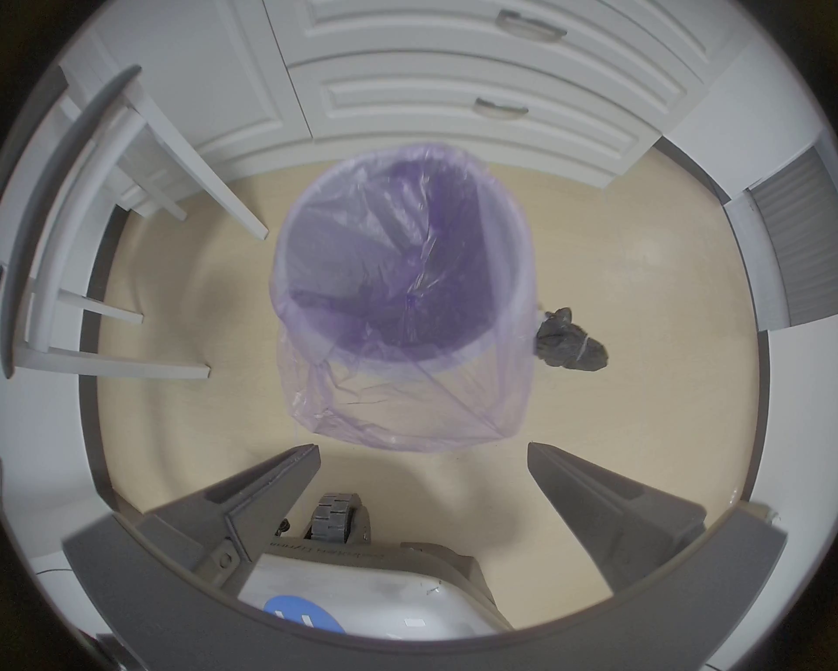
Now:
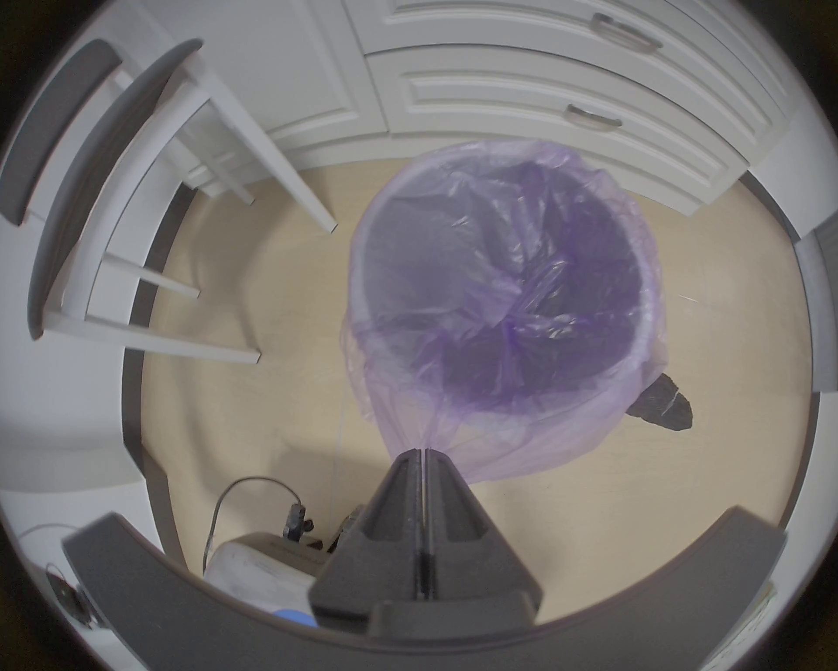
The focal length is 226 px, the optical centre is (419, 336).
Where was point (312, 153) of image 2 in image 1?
[241, 164]
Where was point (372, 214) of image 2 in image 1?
[290, 221]
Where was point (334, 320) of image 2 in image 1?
[275, 323]
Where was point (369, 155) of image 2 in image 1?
[295, 161]
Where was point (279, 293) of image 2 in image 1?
[220, 305]
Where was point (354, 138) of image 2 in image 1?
[279, 146]
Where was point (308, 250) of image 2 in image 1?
[243, 260]
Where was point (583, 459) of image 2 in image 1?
[525, 415]
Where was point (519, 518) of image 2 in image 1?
[477, 479]
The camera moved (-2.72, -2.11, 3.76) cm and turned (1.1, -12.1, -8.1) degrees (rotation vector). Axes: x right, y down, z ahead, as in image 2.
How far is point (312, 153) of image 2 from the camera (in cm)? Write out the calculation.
In image 1: (241, 164)
Lens distortion: too large to triangulate
Depth ≈ 45.1 cm
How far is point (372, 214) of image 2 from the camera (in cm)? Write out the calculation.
In image 1: (290, 221)
Lens distortion: too large to triangulate
Depth ≈ 16.3 cm
